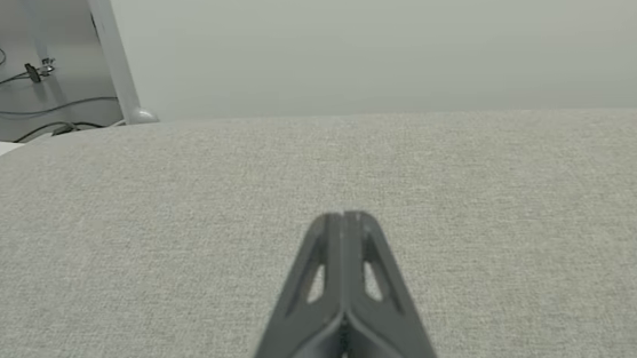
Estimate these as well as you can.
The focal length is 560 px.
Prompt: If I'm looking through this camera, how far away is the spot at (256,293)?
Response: Looks like 29.6 centimeters.

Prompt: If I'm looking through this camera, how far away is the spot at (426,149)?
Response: Looks like 40.6 centimeters.

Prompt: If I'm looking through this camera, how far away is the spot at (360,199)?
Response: Looks like 35.5 centimeters.

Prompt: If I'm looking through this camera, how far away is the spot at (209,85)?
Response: Looks like 73.5 centimeters.

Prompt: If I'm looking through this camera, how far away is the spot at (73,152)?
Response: Looks like 46.6 centimeters.

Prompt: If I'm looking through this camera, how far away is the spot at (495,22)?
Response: Looks like 63.0 centimeters.

